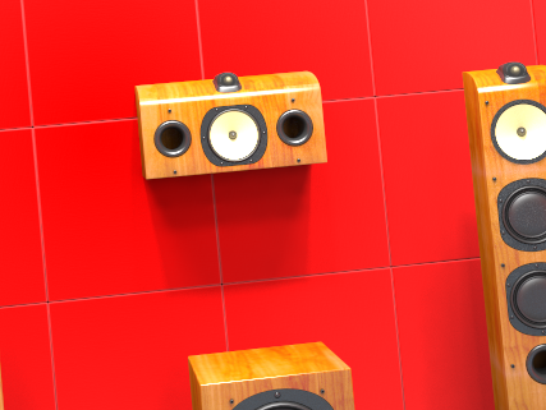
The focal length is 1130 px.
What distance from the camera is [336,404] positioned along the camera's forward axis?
2.74 meters

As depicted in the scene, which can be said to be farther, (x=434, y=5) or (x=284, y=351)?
(x=434, y=5)

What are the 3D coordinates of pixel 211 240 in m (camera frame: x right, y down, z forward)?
(-0.18, 0.10, 3.29)

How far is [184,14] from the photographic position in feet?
10.6

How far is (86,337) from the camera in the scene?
325cm

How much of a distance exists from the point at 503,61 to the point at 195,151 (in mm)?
1001

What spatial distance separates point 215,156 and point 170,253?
380 mm

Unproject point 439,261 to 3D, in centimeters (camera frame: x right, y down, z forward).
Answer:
(49, 16, 340)

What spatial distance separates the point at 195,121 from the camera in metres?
3.03

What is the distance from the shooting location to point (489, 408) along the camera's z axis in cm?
344

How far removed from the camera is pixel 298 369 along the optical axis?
2.77 m

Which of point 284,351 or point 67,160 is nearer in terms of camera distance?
point 284,351

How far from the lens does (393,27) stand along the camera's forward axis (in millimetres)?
3336

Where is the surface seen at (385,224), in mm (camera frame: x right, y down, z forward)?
(327, 54, 3365)

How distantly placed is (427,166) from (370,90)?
28cm

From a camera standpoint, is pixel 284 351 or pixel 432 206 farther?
pixel 432 206

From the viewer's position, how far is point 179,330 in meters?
3.29

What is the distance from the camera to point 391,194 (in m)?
3.36

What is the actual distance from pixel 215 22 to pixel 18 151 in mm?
676

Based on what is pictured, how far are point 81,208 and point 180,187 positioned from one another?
29cm

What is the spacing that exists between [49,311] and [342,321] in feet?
2.77
